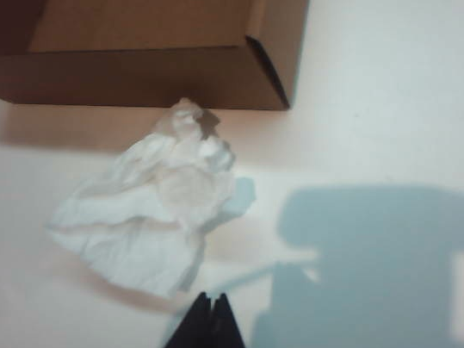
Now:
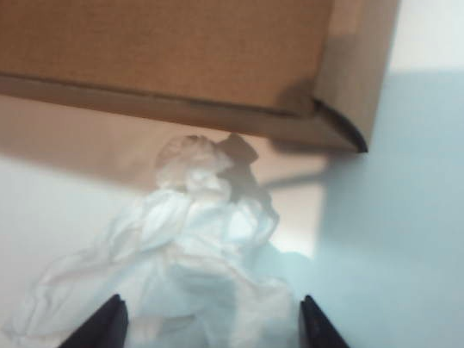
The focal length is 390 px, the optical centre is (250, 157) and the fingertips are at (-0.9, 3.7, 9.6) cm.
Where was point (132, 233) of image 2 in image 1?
[135, 162]
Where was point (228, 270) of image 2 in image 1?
[196, 170]
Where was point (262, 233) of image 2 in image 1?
[223, 160]
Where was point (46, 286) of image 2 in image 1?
[74, 199]
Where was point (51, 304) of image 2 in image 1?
[78, 210]
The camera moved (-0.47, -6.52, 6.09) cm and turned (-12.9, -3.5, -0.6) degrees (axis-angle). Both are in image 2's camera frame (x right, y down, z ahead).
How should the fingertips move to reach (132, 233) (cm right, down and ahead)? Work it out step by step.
Same point in image 1: (135, 162)
Lens distortion: small
With the camera's turn undone = (135, 162) rotated by (12.9, 3.5, 0.6) degrees = (159, 72)
Parallax in y = 72 - 233 = -161 px
Pixels from centre = 72 - 157 = -85 px
Depth = (focal length * move down - pixels from centre * move ahead) / parallax = (390 * (-6.52) - (-85) * 6.09) / (-161) = (-2542.8 - (-517.65)) / (-161) = -2025.15 / (-161) = 12.6 cm
Right of the camera = (x - centre x) * depth / focal length = (132 - 250) * 12.6 / 390 = -3.8 cm
Down from the camera = (y - centre y) * depth / focal length = (233 - 157) * 12.6 / 390 = 2.5 cm
From the fingertips = (right, down, depth) - fingertips = (-3.8, 2.5, 12.6) - (-0.9, 3.7, 9.6) = (-2.9, -1.2, 3.0) cm
Between the fingers? no
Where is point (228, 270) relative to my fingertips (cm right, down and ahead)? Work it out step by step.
Same point in image 1: (196, 170)
Lens distortion: small
With the camera's turn undone = (196, 170) rotated by (12.9, 3.5, 0.6) degrees = (220, 81)
Parallax in y = 81 - 270 = -189 px
Pixels from centre = 81 - 157 = -76 px
Depth = (focal length * move down - pixels from centre * move ahead) / parallax = (390 * (-6.52) - (-76) * 6.09) / (-189) = (-2542.8 - (-462.84)) / (-189) = -2079.96 / (-189) = 11.0 cm
Right of the camera = (x - centre x) * depth / focal length = (228 - 250) * 11.0 / 390 = -0.6 cm
Down from the camera = (y - centre y) * depth / focal length = (270 - 157) * 11.0 / 390 = 3.2 cm
From the fingertips = (right, down, depth) - fingertips = (-0.6, 3.2, 11.0) - (-0.9, 3.7, 9.6) = (0.3, -0.5, 1.4) cm
Between the fingers? no
